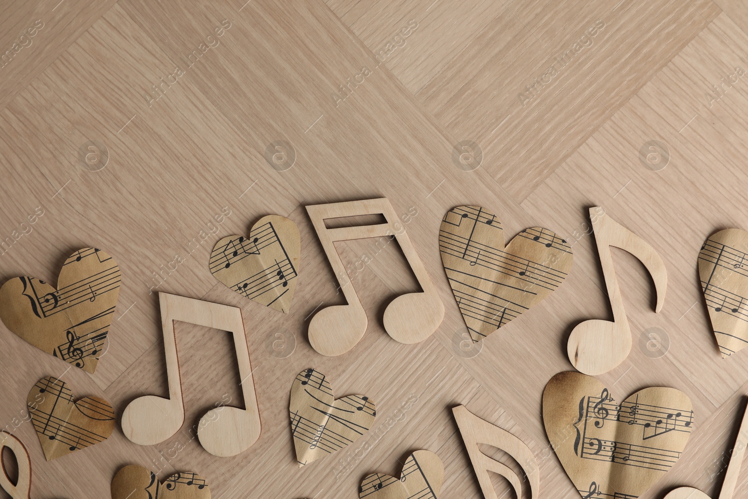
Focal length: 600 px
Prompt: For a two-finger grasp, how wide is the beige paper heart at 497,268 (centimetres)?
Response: 5.0 cm

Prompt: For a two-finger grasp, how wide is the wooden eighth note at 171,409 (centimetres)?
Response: 5.8 cm

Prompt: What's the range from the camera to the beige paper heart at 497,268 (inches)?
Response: 9.3 in

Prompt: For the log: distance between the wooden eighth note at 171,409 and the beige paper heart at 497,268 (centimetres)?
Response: 14.1 cm

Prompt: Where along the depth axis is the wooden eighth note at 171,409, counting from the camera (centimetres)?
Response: 23.6 cm

